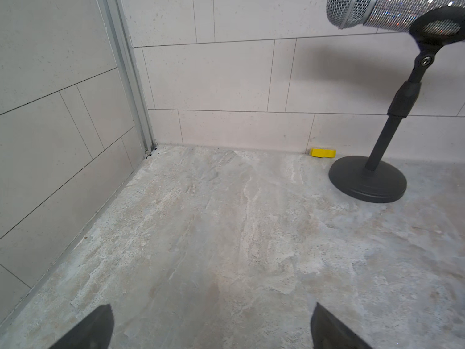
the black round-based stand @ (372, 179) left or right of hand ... right
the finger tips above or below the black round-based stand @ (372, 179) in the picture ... below
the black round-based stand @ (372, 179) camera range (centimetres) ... 34.2
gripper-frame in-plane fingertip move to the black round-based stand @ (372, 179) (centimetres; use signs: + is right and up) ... (26.4, -4.9)
